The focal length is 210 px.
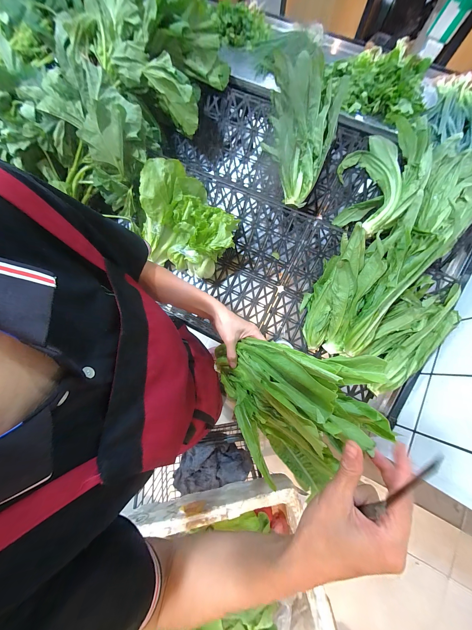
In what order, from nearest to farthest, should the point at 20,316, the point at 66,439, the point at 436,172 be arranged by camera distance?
the point at 20,316 → the point at 66,439 → the point at 436,172

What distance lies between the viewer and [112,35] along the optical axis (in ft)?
1.66

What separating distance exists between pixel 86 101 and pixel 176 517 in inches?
37.03

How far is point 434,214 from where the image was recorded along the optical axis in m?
0.47

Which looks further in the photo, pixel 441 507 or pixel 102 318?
pixel 441 507

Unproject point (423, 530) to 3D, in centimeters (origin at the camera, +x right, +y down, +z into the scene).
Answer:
(104.3, 119.7, 116.9)

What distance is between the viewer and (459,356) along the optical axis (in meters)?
0.53

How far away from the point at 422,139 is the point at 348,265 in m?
0.34

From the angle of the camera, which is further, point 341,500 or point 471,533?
point 471,533

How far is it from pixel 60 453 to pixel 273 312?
0.54m

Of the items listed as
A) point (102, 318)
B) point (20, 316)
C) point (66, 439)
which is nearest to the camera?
point (20, 316)

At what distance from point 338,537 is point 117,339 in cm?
27.0

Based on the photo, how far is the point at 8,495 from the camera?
5.12 inches

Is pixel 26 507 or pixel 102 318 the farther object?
pixel 102 318

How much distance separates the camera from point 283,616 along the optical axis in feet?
1.40

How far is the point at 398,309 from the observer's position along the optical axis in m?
0.52

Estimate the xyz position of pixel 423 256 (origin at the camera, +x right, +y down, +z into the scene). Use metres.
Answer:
(0.408, -0.128, 0.458)

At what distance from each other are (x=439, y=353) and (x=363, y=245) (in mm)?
370

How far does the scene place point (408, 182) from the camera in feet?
1.58

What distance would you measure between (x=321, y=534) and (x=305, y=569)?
32 mm

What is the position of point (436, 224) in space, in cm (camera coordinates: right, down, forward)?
(44.7, -20.1, 46.8)

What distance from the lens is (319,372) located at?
0.760ft

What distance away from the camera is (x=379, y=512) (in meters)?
0.18
